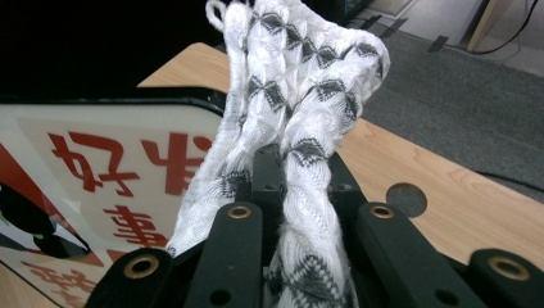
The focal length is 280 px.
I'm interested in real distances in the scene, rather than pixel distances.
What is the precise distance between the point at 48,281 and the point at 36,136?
0.674ft

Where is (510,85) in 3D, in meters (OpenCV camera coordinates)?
(1.028, -0.299, 1.185)

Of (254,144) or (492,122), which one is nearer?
(254,144)

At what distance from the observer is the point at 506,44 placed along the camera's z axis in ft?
4.30

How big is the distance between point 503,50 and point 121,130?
1.71 metres

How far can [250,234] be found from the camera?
64 mm

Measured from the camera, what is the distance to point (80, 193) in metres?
0.17

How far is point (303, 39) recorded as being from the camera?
0.355 feet

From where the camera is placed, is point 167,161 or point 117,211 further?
point 117,211

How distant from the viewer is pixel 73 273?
0.815 feet

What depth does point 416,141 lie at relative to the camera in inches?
44.18

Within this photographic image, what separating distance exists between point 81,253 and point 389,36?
65.08 inches

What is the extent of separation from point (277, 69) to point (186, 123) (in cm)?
4.4

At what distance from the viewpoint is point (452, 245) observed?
0.32 m

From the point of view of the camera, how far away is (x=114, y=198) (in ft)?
0.54

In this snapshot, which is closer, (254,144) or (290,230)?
(290,230)

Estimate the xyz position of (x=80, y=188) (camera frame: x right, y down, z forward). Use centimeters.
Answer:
(-11.3, 2.0, 16.4)
